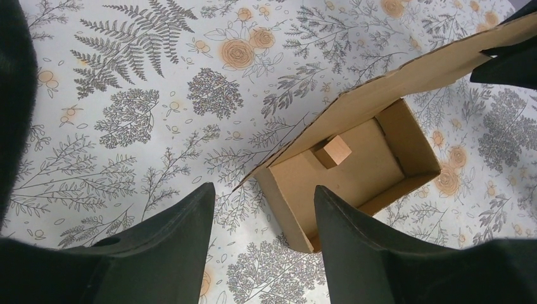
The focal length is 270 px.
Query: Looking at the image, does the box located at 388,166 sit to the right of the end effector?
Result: Yes
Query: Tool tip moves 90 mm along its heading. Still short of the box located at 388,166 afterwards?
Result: Yes
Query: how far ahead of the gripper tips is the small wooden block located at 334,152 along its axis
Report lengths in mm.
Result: About 113 mm
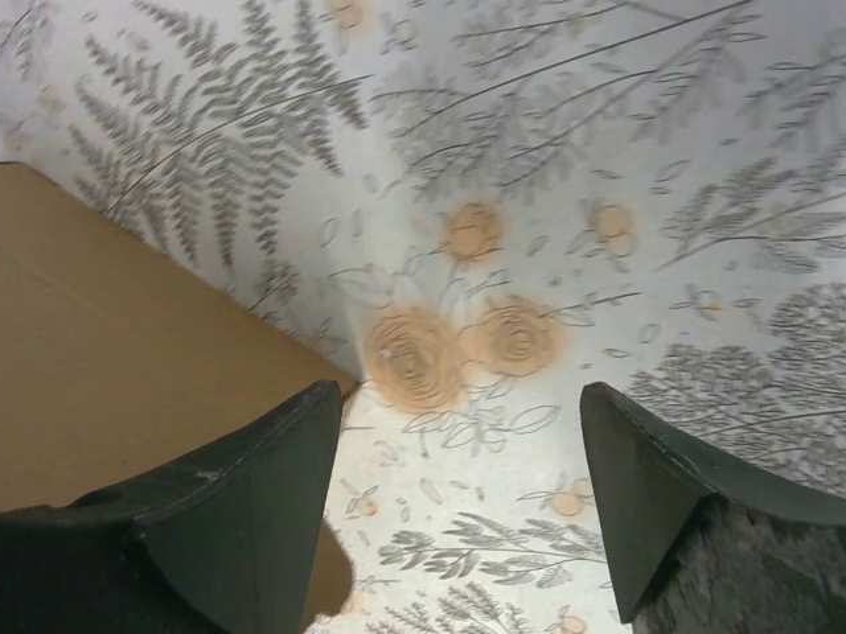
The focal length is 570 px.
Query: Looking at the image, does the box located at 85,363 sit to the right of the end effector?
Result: No
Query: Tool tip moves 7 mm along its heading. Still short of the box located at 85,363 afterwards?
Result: Yes
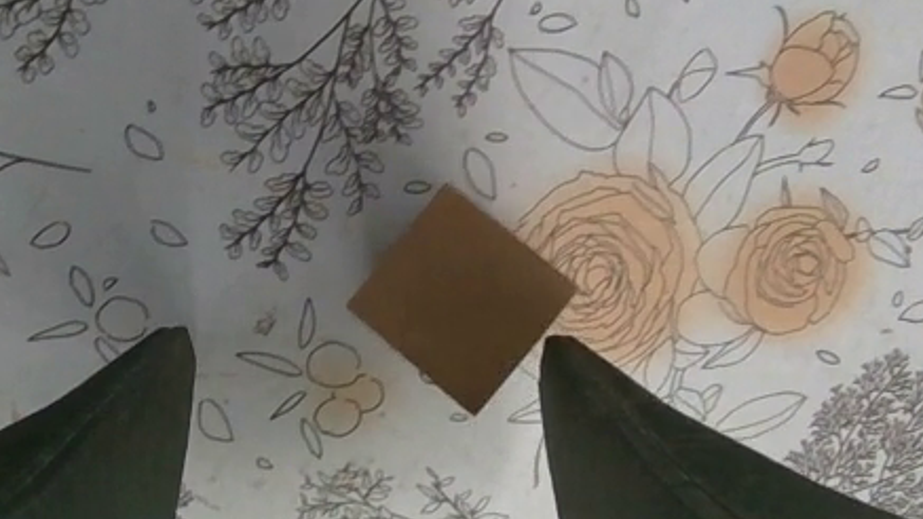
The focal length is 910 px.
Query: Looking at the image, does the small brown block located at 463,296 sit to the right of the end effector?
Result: Yes
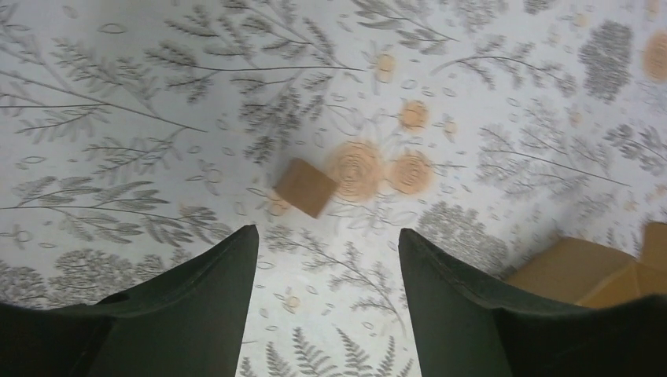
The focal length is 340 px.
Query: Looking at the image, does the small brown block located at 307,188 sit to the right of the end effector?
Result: No
